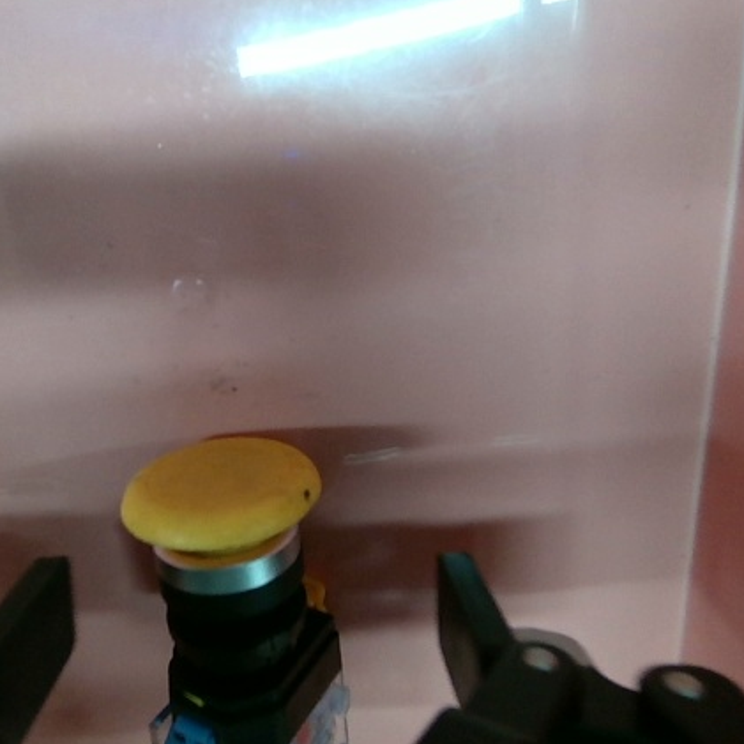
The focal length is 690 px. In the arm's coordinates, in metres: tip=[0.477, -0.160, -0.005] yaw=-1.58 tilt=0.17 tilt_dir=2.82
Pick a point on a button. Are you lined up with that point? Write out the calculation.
Button: pixel (235, 610)
Going straight down, the gripper lands at: (256, 578)
Gap right in the image ≈ 0.000 m
Gap up in the image ≈ 0.015 m (measured parallel to the ground, though from here the point appears below the landing spot)
Image right, in the arm's axes = (cos(yaw), sin(yaw)) = (cos(-1.58), sin(-1.58)) = (-0.009, -1.000)
Image up, in the arm's axes = (-sin(yaw), cos(yaw)) = (1.000, -0.009)
Move = gap right × image right + gap up × image up = 0.000 × (-0.009, -1.000) + 0.015 × (1.000, -0.009) = (0.015, 0.000) m
New position = tip + move = (0.477, -0.160) + (0.015, 0.000) = (0.492, -0.160) m
Distance to move = √(0.015² + 0.000²) = 0.015 m
Lined up (within 0.02 m)? 0.015 < 0.02, so yes
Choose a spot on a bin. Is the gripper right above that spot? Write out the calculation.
Bin: pixel (527, 255)
Going straight down, the gripper lands at: (256, 578)
Gap right in the image ≈ 0.058 m
Gap up in the image ≈ 0.079 m
Image right, in the arm's axes = (cos(yaw), sin(yaw)) = (cos(-1.58), sin(-1.58)) = (-0.009, -1.000)
Image up, in the arm's axes = (-sin(yaw), cos(yaw)) = (1.000, -0.009)
Move = gap right × image right + gap up × image up = 0.058 × (-0.009, -1.000) + 0.079 × (1.000, -0.009) = (0.078, -0.059) m
New position = tip + move = (0.477, -0.160) + (0.078, -0.059) = (0.555, -0.219) m
Distance to move = √(0.078² + (-0.059)²) = 0.098 m
Lined up (within 0.02 m)? 0.098 ≥ 0.02, so no
